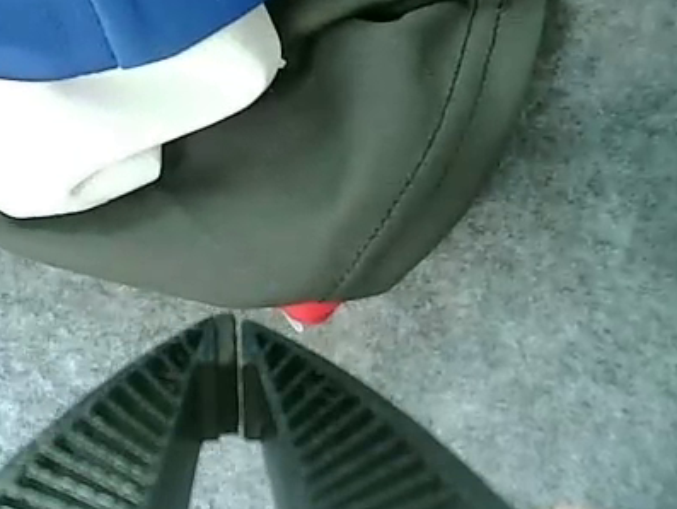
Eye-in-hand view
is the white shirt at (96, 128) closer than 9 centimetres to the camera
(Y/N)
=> N
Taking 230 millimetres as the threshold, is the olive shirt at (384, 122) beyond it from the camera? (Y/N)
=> N
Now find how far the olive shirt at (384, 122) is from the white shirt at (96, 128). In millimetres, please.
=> approximately 67 millimetres
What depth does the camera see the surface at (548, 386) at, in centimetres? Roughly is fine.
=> approximately 21 centimetres
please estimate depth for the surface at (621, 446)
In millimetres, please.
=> approximately 210 millimetres
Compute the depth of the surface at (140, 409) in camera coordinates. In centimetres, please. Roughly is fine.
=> approximately 11 centimetres
